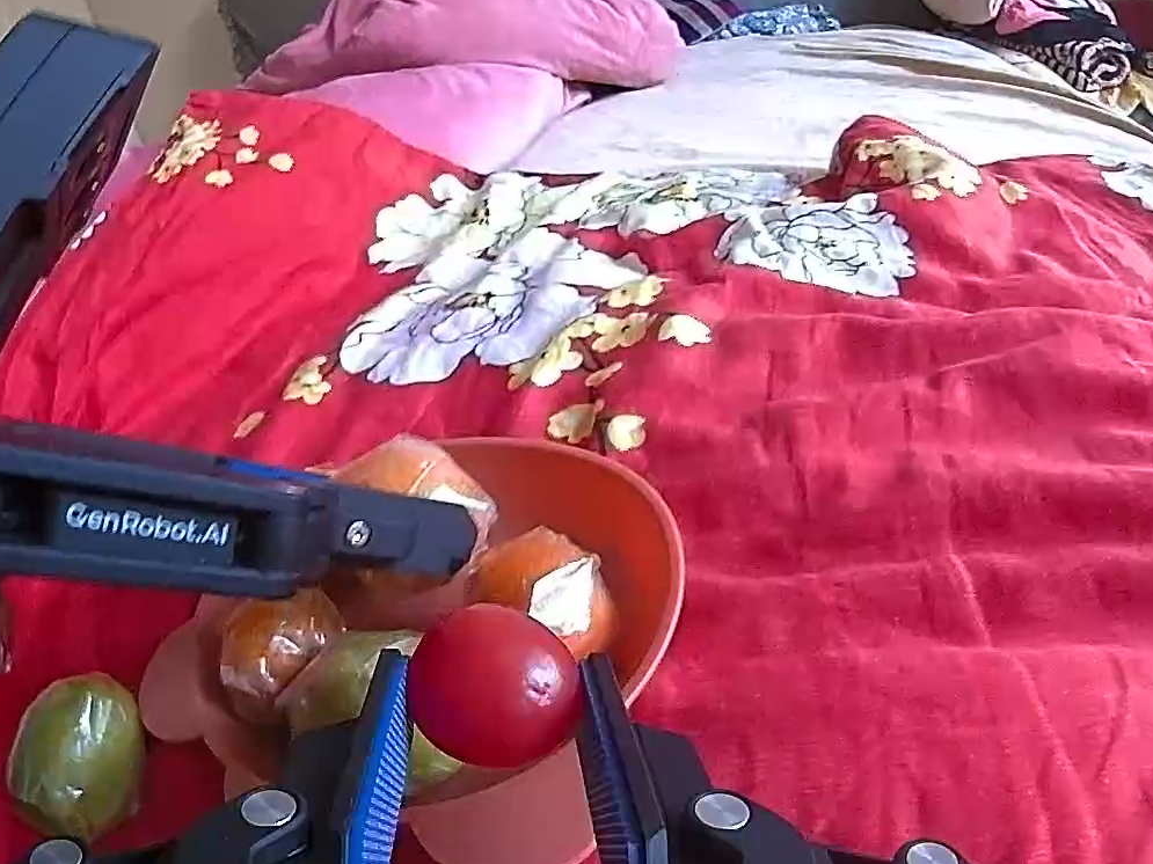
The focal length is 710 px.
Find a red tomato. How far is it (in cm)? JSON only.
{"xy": [497, 696], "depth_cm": 10.7}
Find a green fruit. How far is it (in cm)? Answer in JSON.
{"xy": [79, 753], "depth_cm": 17.2}
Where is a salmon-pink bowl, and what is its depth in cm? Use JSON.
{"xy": [490, 827], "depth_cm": 14.0}
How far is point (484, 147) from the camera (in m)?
0.620
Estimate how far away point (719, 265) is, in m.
0.306
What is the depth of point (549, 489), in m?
0.216
